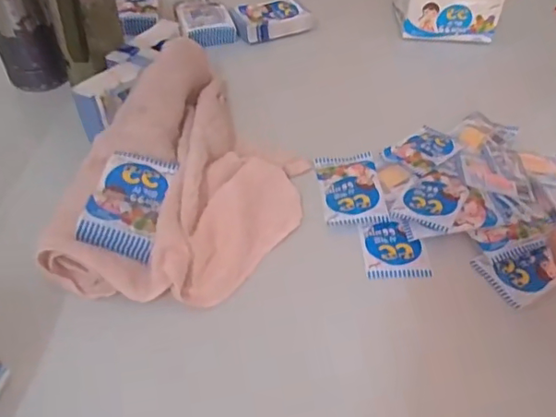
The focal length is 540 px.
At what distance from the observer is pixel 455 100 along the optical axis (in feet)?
2.466

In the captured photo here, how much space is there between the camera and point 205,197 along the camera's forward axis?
53.2cm

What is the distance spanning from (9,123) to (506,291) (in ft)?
1.835

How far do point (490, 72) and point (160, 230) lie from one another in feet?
1.813

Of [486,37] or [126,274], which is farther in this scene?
[486,37]

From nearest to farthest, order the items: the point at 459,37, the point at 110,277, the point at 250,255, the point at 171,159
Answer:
the point at 110,277 < the point at 250,255 < the point at 171,159 < the point at 459,37

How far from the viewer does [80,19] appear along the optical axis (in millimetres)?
546

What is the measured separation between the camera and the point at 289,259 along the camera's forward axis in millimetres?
505

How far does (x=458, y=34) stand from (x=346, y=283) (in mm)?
466

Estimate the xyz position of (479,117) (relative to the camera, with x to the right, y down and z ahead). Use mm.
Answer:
(254, -114, 656)

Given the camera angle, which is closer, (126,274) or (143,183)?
(126,274)

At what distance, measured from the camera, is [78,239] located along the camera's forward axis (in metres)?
0.463

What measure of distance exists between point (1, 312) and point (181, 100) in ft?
0.885

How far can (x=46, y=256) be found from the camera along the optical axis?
17.63 inches

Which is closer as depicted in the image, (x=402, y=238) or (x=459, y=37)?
(x=402, y=238)

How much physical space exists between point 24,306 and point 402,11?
62.9cm

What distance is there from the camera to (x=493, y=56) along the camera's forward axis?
0.781m

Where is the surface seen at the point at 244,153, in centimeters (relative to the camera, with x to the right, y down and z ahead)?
(-3.4, -5.8, 57.7)

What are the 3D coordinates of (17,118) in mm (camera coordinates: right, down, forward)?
(-293, -102, 640)

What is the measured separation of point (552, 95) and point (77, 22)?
1.986 feet

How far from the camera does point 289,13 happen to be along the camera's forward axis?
771 mm

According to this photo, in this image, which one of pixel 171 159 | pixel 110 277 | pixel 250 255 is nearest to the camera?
pixel 110 277

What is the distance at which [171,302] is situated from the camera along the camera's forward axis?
46.7cm
